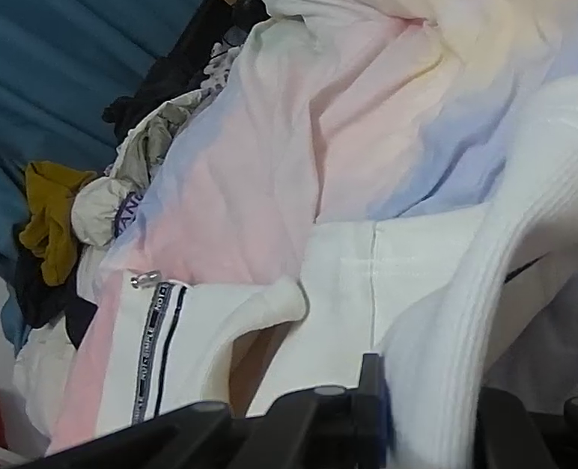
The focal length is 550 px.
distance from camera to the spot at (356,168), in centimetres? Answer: approximately 34.8 cm
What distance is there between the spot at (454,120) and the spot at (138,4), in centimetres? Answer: approximately 152.3 cm
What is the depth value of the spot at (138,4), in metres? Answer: approximately 1.555 m
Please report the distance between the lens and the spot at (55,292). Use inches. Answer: approximately 47.9 in
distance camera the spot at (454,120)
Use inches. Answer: approximately 11.4 in
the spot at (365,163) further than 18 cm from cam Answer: yes
